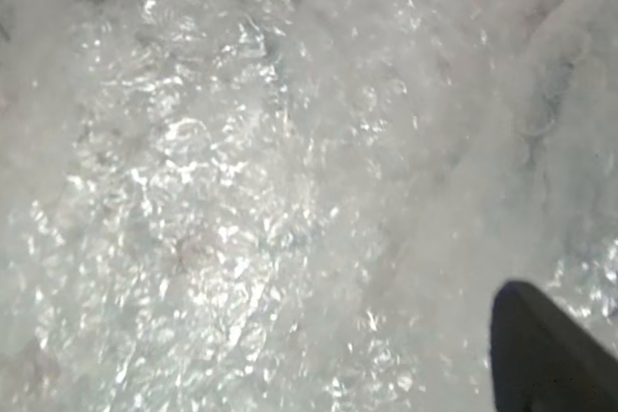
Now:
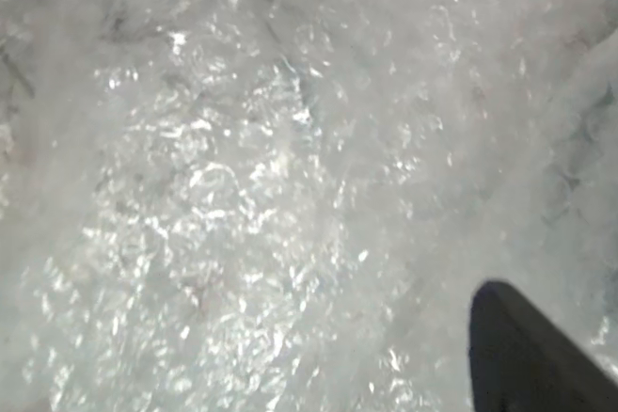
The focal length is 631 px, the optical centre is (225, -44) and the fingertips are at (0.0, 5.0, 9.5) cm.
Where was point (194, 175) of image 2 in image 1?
[169, 129]
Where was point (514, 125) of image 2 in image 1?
[478, 93]
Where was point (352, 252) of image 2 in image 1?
[323, 209]
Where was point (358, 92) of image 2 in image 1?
[322, 53]
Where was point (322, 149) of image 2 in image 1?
[289, 105]
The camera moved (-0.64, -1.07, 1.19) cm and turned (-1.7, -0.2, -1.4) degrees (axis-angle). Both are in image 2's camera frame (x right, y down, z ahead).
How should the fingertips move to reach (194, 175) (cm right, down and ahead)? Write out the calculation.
In image 1: (169, 129)
Lens distortion: small
With the camera's turn undone = (169, 129) rotated by (1.7, 0.2, 1.4) degrees = (168, 108)
Disparity in y = 108 - 175 = -67 px
Pixels from centre = 108 - (-44) = 152 px
Depth = (focal length * move down - pixels from centre * move ahead) / disparity = (631 * (-1.07) - 152 * 1.19) / (-67) = (-675.17 - 180.88) / (-67) = -856.05 / (-67) = 12.8 cm
Right of the camera: about -0.6 cm
Down from the camera: about 4.2 cm
Offset = (right, down, depth) - fingertips = (-0.6, 4.2, 12.8) - (0.0, 5.0, 9.5) = (-0.6, -0.8, 3.3) cm
Between the fingers? no
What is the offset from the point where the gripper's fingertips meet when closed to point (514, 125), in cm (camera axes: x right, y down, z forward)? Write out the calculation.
In image 1: (478, 93)
Lens distortion: small
With the camera's turn undone = (478, 93) rotated by (1.7, 0.2, 1.4) degrees = (476, 80)
Disparity in y = 80 - 125 = -45 px
Pixels from centre = 80 - (-44) = 124 px
Depth = (focal length * move down - pixels from centre * move ahead) / disparity = (631 * (-1.07) - 124 * 1.19) / (-45) = (-675.17 - 147.56) / (-45) = -822.73 / (-45) = 18.3 cm
Right of the camera: about 8.4 cm
Down from the camera: about 4.6 cm
Offset = (right, down, depth) - fingertips = (8.4, 4.6, 18.3) - (0.0, 5.0, 9.5) = (8.4, -0.4, 8.8) cm
Between the fingers? no
